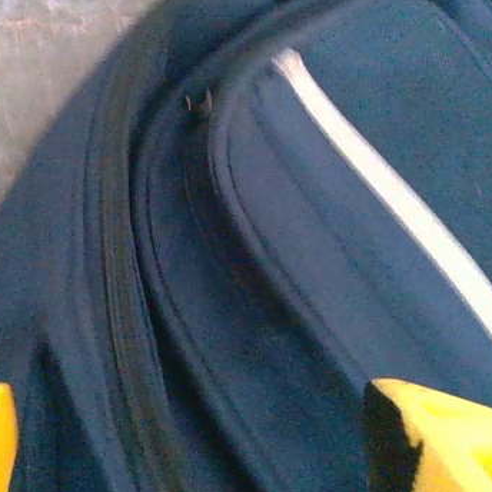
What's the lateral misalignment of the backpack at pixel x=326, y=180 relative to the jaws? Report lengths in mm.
42 mm right

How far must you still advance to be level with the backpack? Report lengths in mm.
89 mm

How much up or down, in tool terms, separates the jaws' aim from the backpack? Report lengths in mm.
3 mm up

